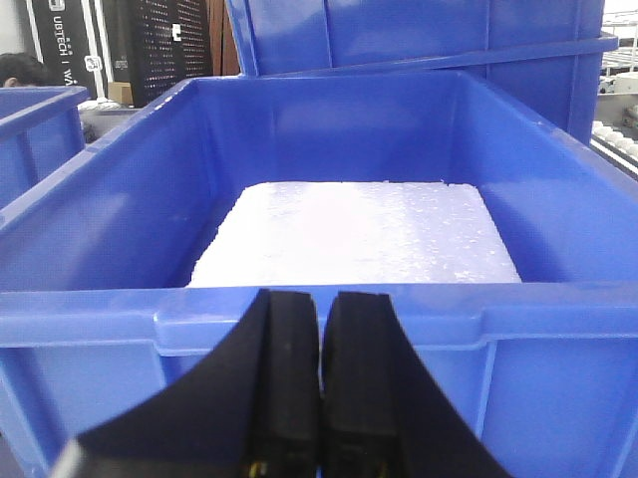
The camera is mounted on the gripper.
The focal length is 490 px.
Pixel (460, 61) appears at a camera distance of 583mm.
Between pixel (608, 150) and the white foam slab located at (354, 234), the more distant from the lens is pixel (608, 150).
The blue crate located at (439, 312) has a depth from the camera of 176mm.
Straight-line distance, pixel (460, 61) to pixel (21, 206): 491mm.
From the lens, pixel (304, 91) is about 604mm away.
Pixel (463, 322) is at a depth of 175mm.
The real-world distance between pixel (481, 178) and pixel (154, 207) is approximately 314mm.
Comparing how far pixel (21, 206) and pixel (154, 207) are from the camera, the nearer is pixel (21, 206).
